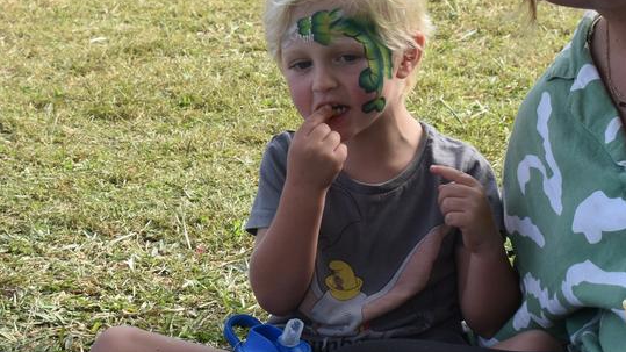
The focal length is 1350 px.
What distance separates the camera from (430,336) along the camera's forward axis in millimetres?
3581

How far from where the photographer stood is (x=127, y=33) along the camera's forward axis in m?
7.87

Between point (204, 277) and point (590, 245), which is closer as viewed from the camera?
point (590, 245)

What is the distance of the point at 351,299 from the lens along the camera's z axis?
3614 mm

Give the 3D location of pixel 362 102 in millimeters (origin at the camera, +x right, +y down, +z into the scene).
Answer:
(129, -192, 3583)

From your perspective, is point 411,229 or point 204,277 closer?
point 411,229

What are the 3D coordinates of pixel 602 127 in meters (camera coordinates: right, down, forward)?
(0.66, -0.11, 3.22)

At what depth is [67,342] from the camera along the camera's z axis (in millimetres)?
4371

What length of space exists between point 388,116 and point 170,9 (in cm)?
480

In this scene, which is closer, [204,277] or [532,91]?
[532,91]

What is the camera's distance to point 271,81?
6.85 m

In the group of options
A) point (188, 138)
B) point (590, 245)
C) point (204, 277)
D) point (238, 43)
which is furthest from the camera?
point (238, 43)

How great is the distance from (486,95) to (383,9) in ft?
9.75

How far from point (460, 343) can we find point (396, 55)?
79cm

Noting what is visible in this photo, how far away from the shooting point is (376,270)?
362 cm

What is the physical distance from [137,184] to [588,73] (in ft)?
8.92

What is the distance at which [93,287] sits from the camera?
474 cm

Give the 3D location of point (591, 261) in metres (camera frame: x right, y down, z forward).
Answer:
(0.62, 0.19, 3.13)

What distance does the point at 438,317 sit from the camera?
11.9 ft

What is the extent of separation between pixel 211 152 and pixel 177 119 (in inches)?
19.8

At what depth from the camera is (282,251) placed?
3.46 metres

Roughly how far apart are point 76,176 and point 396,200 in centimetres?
245

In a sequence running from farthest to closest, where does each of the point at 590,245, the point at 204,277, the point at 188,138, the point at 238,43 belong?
the point at 238,43, the point at 188,138, the point at 204,277, the point at 590,245
